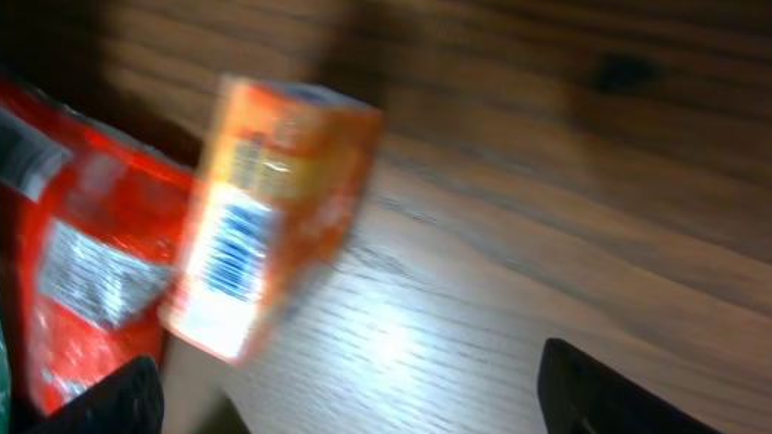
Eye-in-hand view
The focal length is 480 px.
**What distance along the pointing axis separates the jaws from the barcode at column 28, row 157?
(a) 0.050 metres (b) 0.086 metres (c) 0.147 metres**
b

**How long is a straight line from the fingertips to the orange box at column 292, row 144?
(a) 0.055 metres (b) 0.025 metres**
a

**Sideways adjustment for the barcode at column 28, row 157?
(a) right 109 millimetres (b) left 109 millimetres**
b

